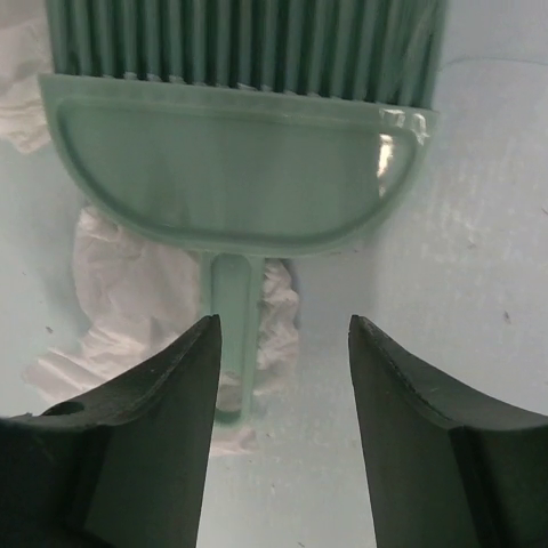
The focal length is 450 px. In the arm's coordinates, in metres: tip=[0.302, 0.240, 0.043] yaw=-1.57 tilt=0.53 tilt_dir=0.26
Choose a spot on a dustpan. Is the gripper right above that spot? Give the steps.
Dustpan: at (246, 176)
Where the gripper would land: (293, 302)
Offset right in the image ≈ -0.014 m
Offset up in the image ≈ 0.047 m
Image right, in the arm's axes = (cos(yaw), sin(yaw)) = (cos(-1.57), sin(-1.57)) = (0.001, -1.000)
Image up, in the arm's axes = (-sin(yaw), cos(yaw)) = (1.000, 0.001)
Move = offset right × image right + offset up × image up = -0.014 × (0.001, -1.000) + 0.047 × (1.000, 0.001) = (0.047, 0.014) m
Goal = tip + move = (0.302, 0.240) + (0.047, 0.014) = (0.349, 0.254) m
Length of the move = √(0.047² + 0.014²) = 0.049 m
Lined up (within 0.02 m)? 0.049 ≥ 0.02, so no
